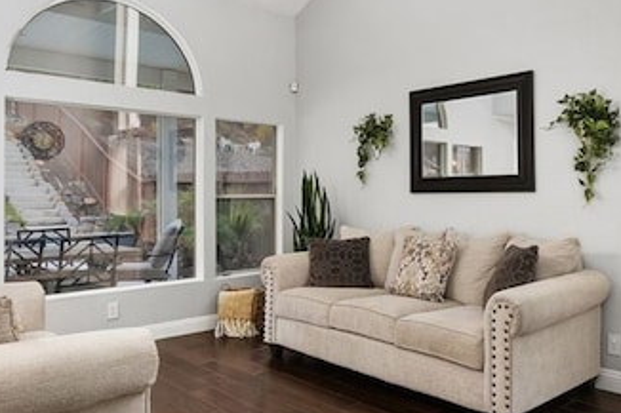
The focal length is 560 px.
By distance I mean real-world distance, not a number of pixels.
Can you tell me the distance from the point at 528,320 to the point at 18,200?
12.6ft

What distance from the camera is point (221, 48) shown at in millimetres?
5444

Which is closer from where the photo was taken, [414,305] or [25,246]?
[414,305]

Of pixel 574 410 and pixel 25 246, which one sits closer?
pixel 574 410

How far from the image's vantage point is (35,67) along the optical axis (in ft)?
15.0

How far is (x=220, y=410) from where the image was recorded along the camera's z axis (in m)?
3.38

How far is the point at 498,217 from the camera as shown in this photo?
13.1 feet

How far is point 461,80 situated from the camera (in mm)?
4276

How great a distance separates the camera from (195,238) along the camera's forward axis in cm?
537

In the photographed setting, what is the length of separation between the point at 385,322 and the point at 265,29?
353cm

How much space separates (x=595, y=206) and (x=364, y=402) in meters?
1.93

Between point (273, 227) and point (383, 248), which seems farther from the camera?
point (273, 227)

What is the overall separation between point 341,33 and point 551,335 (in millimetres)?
3595

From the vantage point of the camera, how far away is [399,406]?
10.9 ft

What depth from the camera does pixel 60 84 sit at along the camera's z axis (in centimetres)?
463

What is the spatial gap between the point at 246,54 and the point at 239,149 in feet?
3.06

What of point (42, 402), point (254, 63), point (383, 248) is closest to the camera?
point (42, 402)

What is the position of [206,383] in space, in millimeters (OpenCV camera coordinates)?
(-650, 1167, 3862)

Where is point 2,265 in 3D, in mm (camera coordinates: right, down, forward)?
(-2139, 417, 4407)

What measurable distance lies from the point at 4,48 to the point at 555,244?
13.3ft

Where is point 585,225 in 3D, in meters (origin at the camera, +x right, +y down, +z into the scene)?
(1.82, 0.13, 3.45)

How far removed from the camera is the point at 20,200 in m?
4.63

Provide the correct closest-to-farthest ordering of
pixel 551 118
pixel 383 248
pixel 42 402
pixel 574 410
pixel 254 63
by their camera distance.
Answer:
1. pixel 42 402
2. pixel 574 410
3. pixel 551 118
4. pixel 383 248
5. pixel 254 63
